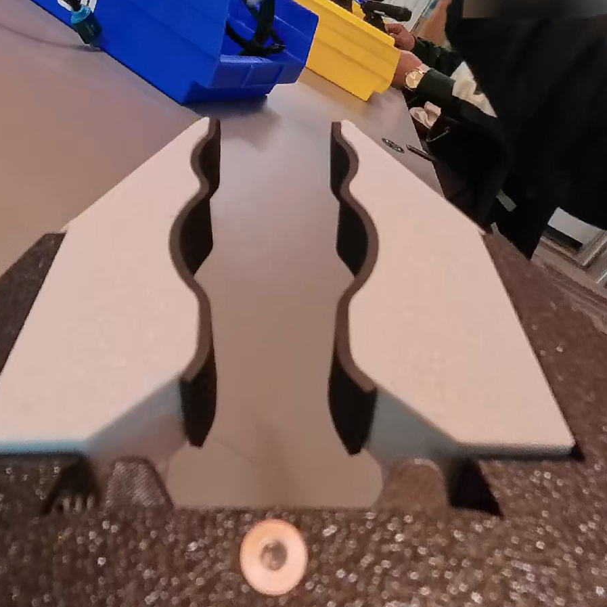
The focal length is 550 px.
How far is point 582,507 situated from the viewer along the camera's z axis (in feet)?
0.215

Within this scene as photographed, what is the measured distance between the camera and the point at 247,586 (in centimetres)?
5.5

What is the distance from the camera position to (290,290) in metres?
0.307

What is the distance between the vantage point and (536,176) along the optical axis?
472mm

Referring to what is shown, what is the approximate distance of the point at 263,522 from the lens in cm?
5.8

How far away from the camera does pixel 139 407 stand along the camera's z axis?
0.070m

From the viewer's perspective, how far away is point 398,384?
0.075 metres
